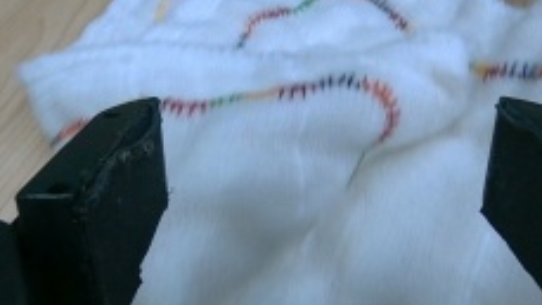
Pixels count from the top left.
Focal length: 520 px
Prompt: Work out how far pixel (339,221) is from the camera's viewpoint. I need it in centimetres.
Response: ~13.2 centimetres.

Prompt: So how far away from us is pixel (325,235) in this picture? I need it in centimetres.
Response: ~13.2 centimetres.

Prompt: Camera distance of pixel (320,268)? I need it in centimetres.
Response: ~13.0 centimetres.

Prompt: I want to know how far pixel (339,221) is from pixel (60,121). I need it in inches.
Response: ~4.0 inches.

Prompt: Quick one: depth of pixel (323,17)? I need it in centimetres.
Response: ~19.3 centimetres.

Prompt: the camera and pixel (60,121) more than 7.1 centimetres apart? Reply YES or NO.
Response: YES.

